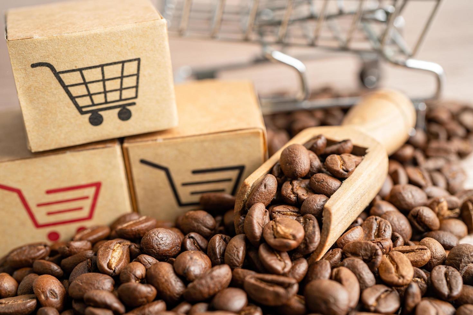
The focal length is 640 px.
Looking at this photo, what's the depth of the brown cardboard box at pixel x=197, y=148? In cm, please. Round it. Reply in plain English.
The estimated depth of the brown cardboard box at pixel x=197, y=148 from the camera is 16 cm.
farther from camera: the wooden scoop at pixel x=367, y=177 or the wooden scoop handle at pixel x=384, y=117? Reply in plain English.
Given the wooden scoop at pixel x=367, y=177 and the wooden scoop handle at pixel x=384, y=117, the farther one from the lens is the wooden scoop handle.
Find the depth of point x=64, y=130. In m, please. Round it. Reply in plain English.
Measured from the camera, point x=64, y=130 is 0.15 m away.
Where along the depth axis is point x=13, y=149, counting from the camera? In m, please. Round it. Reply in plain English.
Along the camera's viewing axis, point x=13, y=149 is 0.16 m out.
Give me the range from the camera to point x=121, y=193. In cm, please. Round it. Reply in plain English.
In this image, the depth of point x=121, y=193 is roughly 16 cm.
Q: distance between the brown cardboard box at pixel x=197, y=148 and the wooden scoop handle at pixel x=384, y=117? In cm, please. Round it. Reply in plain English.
The Euclidean distance from the brown cardboard box at pixel x=197, y=148 to the wooden scoop handle at pixel x=384, y=117 measures 6 cm.
